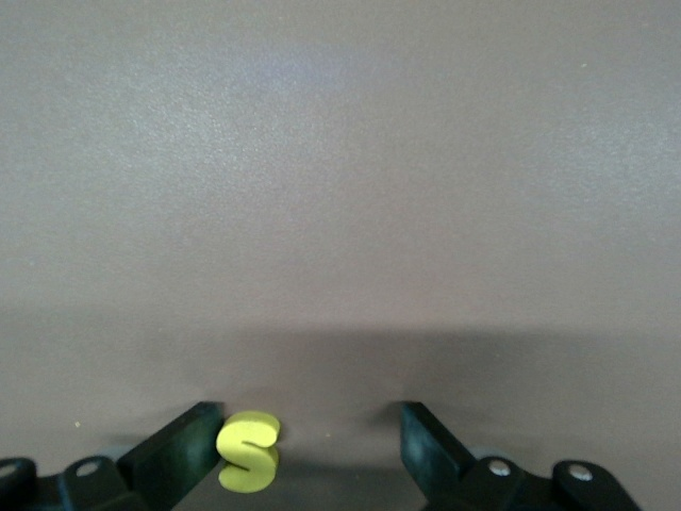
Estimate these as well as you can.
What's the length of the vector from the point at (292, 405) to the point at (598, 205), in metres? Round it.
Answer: 0.13
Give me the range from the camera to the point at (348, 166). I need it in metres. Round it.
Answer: 0.14
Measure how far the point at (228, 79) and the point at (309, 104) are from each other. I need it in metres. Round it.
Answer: 0.03
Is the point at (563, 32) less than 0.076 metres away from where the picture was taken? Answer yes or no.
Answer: no
